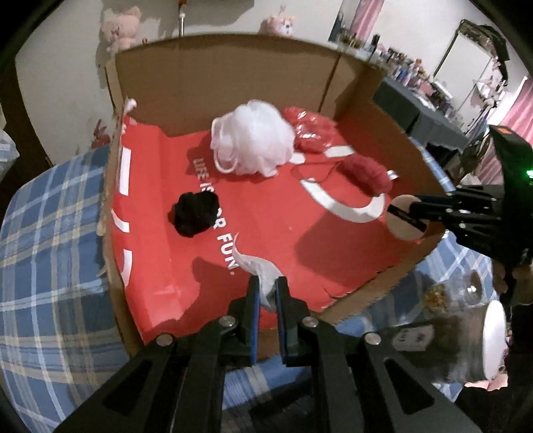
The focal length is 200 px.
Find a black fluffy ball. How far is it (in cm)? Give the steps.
Pixel: (195, 214)
Opposite edges: (193, 192), (198, 234)
Size in pixels = √((198 - 193)² + (234 - 192)²) = 42 px
Real size ≈ 3.6 cm
Distance from the camera = focal length · real size / size in pixels = 200 · 3.6 / 42 = 17.1 cm
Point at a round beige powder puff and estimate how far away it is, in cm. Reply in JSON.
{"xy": [405, 217], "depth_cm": 19.0}
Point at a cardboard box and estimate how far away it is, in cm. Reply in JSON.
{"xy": [187, 73], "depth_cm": 16.2}
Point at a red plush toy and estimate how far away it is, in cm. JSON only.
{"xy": [366, 173], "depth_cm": 23.5}
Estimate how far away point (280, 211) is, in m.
0.20
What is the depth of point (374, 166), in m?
0.23
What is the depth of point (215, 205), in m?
0.17
